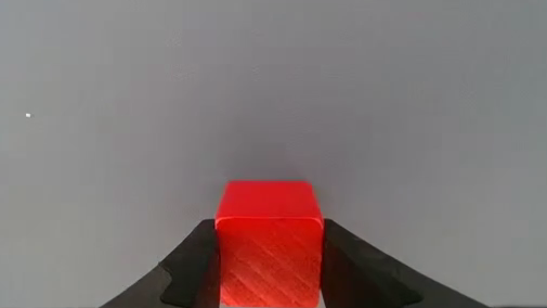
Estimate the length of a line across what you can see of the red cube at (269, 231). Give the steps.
True span ≈ 3.9 cm
Edge pixels: (269, 181), (269, 307)
Span in pixels = 307 - 181 = 126 px
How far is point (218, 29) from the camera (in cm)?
10.4
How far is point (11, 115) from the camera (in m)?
0.115
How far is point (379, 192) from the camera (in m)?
0.116
